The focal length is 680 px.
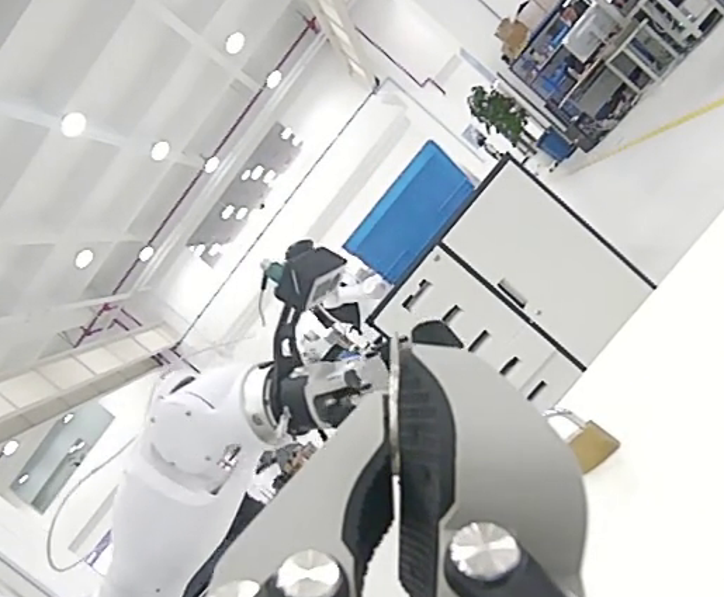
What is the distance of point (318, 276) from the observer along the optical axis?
0.53m

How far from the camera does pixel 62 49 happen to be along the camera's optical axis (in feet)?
14.80

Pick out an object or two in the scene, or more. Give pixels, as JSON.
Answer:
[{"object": "padlock", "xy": [585, 440]}, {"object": "thin silver key", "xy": [392, 409]}]

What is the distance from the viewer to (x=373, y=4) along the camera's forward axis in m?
6.34

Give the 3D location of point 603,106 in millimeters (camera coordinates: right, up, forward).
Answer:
(1893, 1551, 5523)

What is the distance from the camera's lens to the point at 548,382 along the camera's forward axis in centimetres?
220.5

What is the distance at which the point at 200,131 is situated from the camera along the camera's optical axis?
254.80 inches

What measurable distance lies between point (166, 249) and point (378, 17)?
2867 mm

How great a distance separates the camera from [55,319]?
6222 millimetres

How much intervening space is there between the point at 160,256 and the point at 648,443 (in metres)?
6.46

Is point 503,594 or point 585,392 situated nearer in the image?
point 503,594

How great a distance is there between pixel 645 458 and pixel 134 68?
5455 millimetres

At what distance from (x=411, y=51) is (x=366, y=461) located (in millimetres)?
6612

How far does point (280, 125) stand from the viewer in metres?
6.46

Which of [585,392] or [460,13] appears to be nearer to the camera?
[585,392]

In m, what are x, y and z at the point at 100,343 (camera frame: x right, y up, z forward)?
(-2.583, -0.376, 6.558)

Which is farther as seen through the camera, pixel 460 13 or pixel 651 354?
pixel 460 13

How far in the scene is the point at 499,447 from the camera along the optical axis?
3.87 inches
